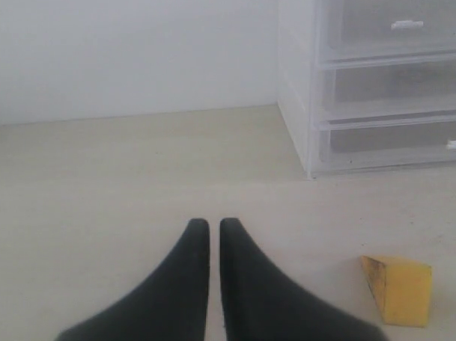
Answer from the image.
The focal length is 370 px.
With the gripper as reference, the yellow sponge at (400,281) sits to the right.
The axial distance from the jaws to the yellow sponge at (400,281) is 13.1 cm.
